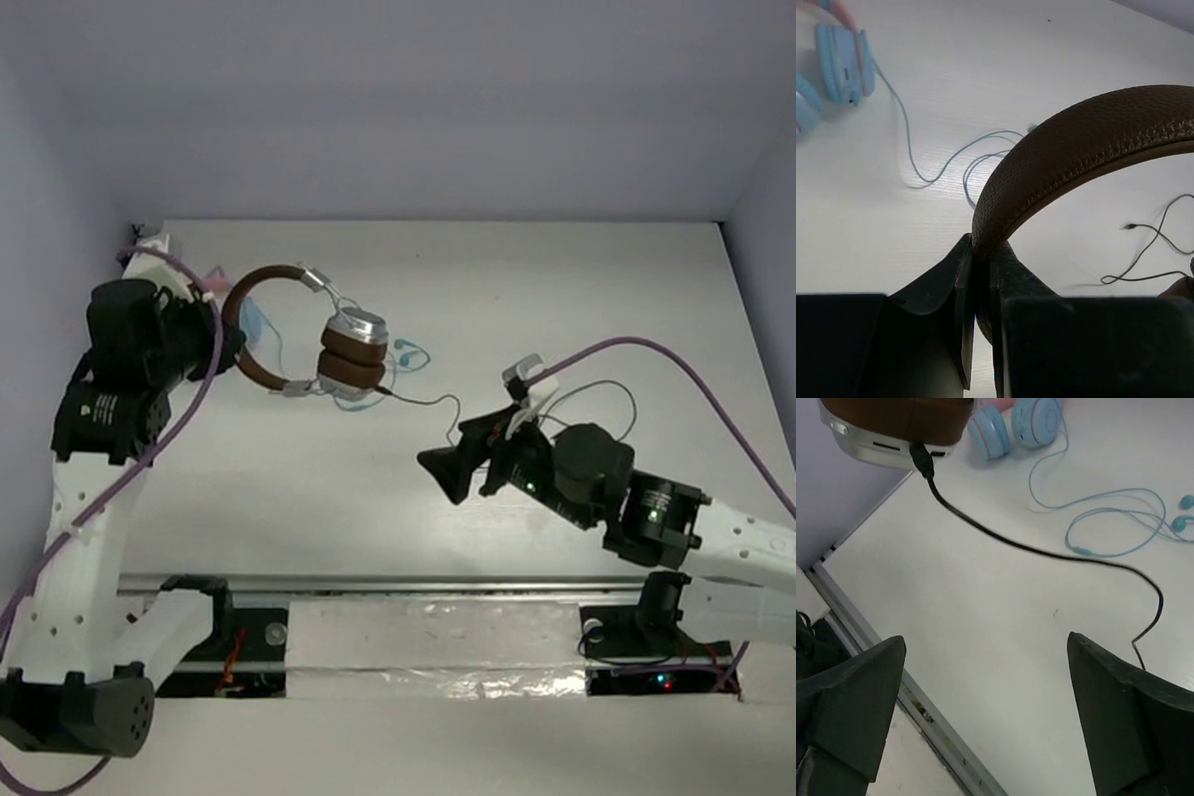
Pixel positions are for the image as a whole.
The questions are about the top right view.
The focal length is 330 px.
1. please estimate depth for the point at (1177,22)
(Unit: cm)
69.2
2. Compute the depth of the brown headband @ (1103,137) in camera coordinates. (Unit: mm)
95
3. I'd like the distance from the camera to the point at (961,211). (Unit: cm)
44.1
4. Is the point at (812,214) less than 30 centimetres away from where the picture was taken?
No.
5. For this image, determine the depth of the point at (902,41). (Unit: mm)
441
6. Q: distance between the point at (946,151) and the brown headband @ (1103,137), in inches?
14.4
